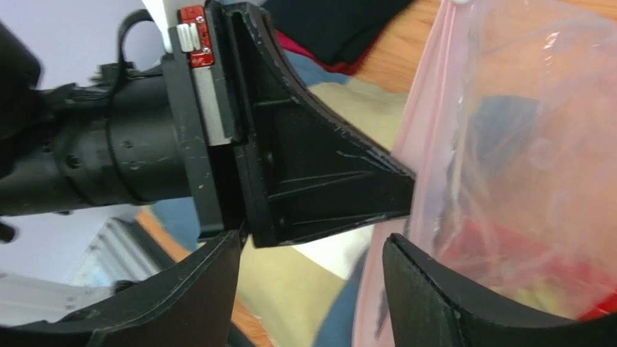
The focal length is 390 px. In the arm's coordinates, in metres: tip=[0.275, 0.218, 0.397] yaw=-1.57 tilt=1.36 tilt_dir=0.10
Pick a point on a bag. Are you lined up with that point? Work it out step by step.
Bag: pixel (574, 239)
Going straight down, the gripper lands at: (460, 339)
Error right in the image ≈ 0.137 m
Error up in the image ≈ 0.096 m
Image right, in the arm's axes = (cos(yaw), sin(yaw)) = (cos(-1.57), sin(-1.57)) = (0.001, -1.000)
Image up, in the arm's axes = (-sin(yaw), cos(yaw)) = (1.000, 0.001)
Move = error right × image right + error up × image up = 0.137 × (0.001, -1.000) + 0.096 × (1.000, 0.001) = (0.096, -0.137) m
Goal = tip + move = (0.275, 0.218) + (0.096, -0.137) = (0.371, 0.081) m
Length of the move = √(0.096² + (-0.137)²) = 0.167 m
Lined up (within 0.02 m)? 0.167 ≥ 0.02, so no
